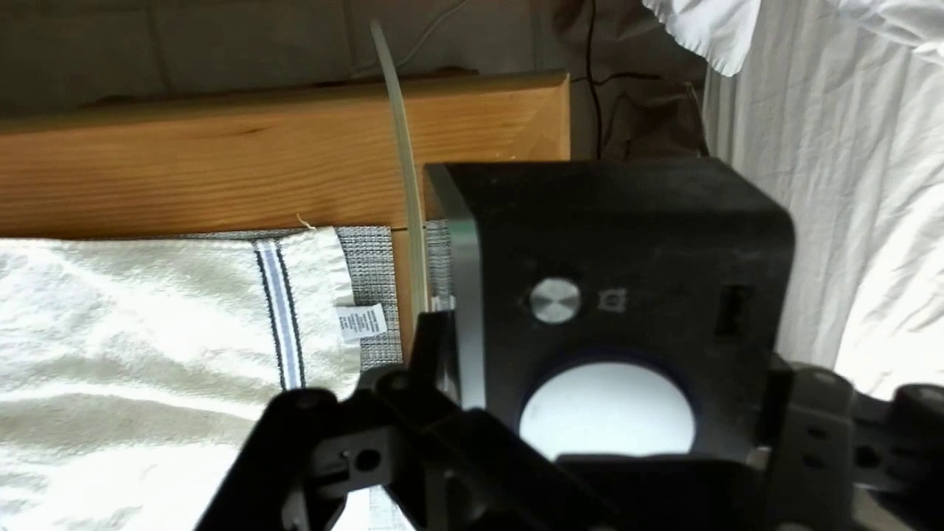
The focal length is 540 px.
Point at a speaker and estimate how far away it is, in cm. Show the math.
Location: (621, 259)
Opposite edges: (452, 274), (779, 316)
Size in the image = √((779 - 452)² + (316 - 274)²) = 330 px
Actual size ≈ 7.5 cm
Depth = focal length × actual size / size in the image = 540 × 7.5 / 330 = 12.3 cm
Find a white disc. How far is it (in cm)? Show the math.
Location: (611, 410)
Opposite edges: (522, 413), (690, 406)
Size in the image = √((690 - 522)² + (413 - 406)²) = 168 px
Actual size ≈ 4.0 cm
Depth = focal length × actual size / size in the image = 540 × 4.0 / 168 = 12.9 cm
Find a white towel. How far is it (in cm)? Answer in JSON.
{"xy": [162, 330], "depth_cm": 35.6}
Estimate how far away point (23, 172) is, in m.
0.319
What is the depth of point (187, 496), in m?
0.415
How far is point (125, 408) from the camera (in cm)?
37.3
